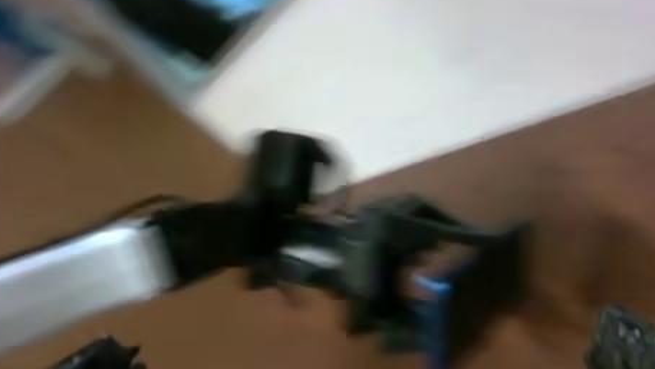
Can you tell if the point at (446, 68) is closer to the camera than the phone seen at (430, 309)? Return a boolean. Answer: False
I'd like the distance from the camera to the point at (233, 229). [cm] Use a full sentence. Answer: The point at (233, 229) lies at roughly 35.9cm from the camera.
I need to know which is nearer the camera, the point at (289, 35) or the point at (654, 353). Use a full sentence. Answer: Of the point at (289, 35) and the point at (654, 353), the shallower in depth is the point at (654, 353).
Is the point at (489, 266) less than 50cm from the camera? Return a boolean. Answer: True
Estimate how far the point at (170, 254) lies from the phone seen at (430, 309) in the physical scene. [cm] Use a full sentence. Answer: Between the phone seen at (430, 309) and the point at (170, 254), the distance is 18.5cm.
